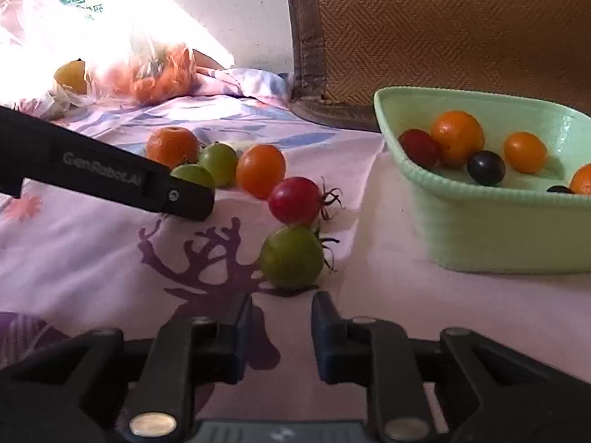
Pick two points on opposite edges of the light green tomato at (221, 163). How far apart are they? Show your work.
Physical span ~ 2.8 cm
Edge pixels: (208, 146), (234, 180)
Span in the image = sqrt((234 - 208)**2 + (180 - 146)**2) = 43 px
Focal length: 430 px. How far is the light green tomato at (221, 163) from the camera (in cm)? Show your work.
Distance from the camera = focal length * physical span / span in the image = 430 * 2.8 / 43 = 28.0 cm
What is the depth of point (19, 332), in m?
0.159
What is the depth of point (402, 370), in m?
0.074
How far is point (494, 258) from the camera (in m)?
0.180
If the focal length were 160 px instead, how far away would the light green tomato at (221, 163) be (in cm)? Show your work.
Distance from the camera = focal length * physical span / span in the image = 160 * 2.8 / 43 = 10.4 cm
